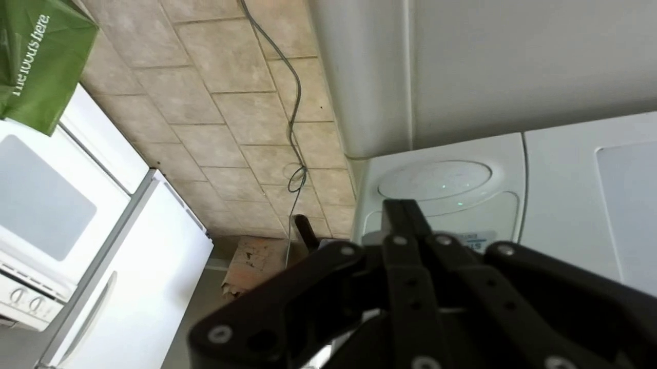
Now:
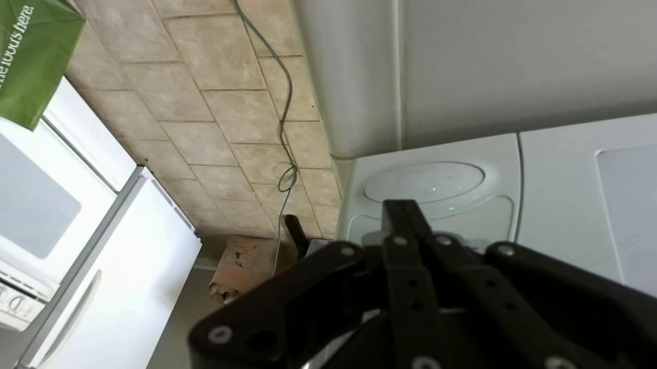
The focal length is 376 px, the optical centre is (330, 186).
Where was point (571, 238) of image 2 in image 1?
[573, 230]
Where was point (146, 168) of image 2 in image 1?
[158, 171]
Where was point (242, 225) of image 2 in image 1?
[252, 225]
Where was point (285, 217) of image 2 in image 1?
[295, 217]
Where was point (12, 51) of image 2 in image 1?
[30, 59]
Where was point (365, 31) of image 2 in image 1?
[377, 40]
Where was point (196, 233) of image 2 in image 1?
[207, 234]
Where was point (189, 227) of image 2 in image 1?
[200, 228]
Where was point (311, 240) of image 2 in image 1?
[321, 239]
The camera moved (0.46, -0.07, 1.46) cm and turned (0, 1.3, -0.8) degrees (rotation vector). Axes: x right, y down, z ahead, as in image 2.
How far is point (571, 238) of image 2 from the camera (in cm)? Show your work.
Same point in image 1: (573, 230)
Lens distortion: small
Corrected for the turn = (573, 230) rotated by (0, -1.3, 0.8) degrees = (560, 233)
Shift in x = 560 - 571 = -11 px
Pixels from centre = 560 - 330 = 230 px
Depth = (focal length * move right - pixels from centre * move ahead) / shift = (376 * 0.46 - 230 * 1.46) / (-11) = (172.96 - 335.8) / (-11) = -162.84 / (-11) = 14.8 cm
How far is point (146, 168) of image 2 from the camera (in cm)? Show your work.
Same point in image 1: (158, 171)
Lens distortion: small
Corrected for the turn = (158, 171) rotated by (0, -1.3, 0.8) degrees = (148, 168)
Shift in x = 148 - 146 = 2 px, too small to triangulate
Depth ≈ 215.3 cm
